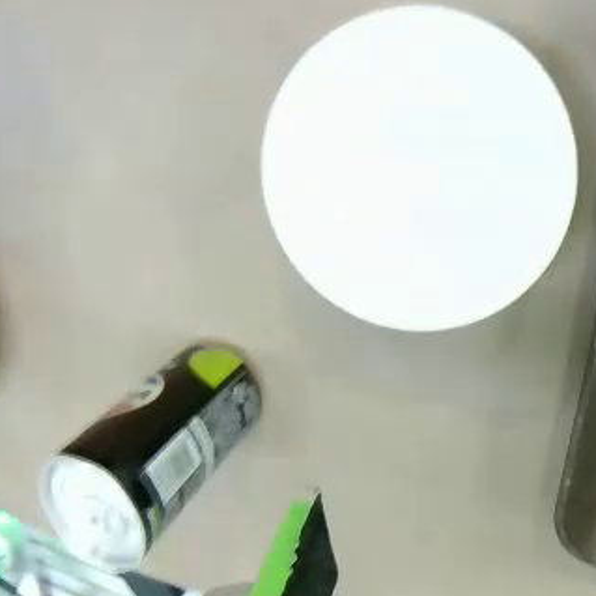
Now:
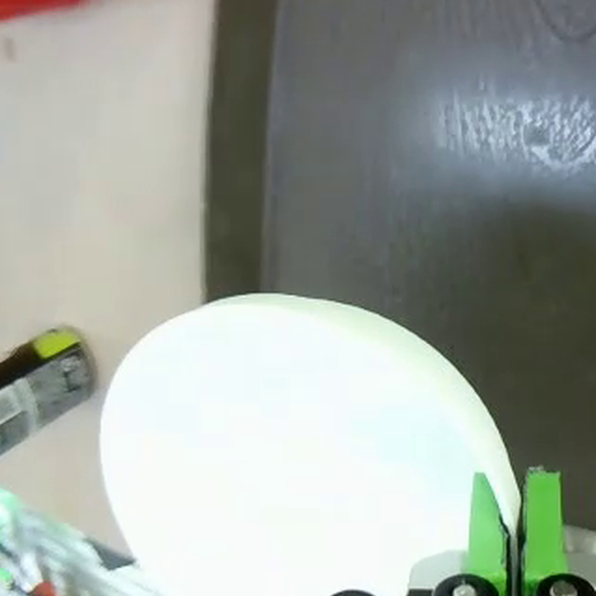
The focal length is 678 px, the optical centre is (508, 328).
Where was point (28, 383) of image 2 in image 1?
[205, 424]
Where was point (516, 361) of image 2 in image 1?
out of view
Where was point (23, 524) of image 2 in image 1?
[25, 553]
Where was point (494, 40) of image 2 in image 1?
out of view
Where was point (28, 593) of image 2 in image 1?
out of view
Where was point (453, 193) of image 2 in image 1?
out of view
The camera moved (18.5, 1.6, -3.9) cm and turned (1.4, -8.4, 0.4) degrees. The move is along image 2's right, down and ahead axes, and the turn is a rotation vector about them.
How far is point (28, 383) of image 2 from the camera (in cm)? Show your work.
Same point in image 1: (205, 424)
Lens distortion: too large to triangulate
Estimated depth ≈ 31.8 cm
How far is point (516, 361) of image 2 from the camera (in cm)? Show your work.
Same point in image 1: out of view, so can't triangulate
Estimated depth ≈ 29.8 cm
